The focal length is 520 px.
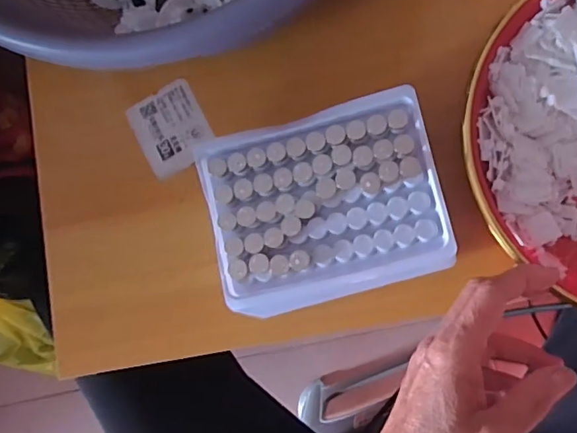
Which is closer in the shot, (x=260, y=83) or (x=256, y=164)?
(x=256, y=164)

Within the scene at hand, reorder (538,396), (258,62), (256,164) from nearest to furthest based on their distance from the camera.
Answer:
(538,396) < (256,164) < (258,62)

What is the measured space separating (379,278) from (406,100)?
0.10m

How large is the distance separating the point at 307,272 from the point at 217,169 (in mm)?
78

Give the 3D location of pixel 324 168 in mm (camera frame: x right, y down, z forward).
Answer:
(21, -26, 288)

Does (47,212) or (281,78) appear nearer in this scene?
(281,78)

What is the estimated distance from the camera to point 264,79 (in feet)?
1.15

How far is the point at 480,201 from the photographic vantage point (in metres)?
0.29

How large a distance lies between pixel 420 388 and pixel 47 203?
0.943 ft

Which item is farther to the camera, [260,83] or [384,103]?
[260,83]

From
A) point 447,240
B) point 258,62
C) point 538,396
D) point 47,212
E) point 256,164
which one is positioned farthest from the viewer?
point 47,212

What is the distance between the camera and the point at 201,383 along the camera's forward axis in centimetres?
46.0

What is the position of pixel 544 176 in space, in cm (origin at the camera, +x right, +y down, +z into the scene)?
(14.9, -2.3, 28.5)

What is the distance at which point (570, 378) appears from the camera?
0.24m

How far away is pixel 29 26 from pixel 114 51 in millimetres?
64

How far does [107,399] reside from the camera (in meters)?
0.40

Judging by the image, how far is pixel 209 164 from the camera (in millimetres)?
305

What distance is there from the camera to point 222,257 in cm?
29.6

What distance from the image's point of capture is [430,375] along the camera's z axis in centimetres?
24.8

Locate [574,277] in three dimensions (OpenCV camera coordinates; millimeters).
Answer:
(170, 36, 290)

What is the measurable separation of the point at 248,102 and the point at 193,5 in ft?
0.23

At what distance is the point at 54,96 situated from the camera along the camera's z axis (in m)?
0.42

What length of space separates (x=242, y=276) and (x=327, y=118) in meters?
0.10
